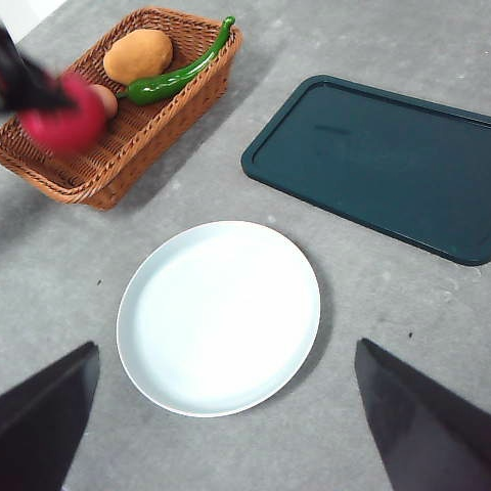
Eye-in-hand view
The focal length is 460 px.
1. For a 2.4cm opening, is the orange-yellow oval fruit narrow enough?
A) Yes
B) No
B)
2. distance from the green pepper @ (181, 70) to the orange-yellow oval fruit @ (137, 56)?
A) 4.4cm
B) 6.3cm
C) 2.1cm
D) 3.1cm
B)
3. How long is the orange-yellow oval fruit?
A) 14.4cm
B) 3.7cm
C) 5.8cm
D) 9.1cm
D)
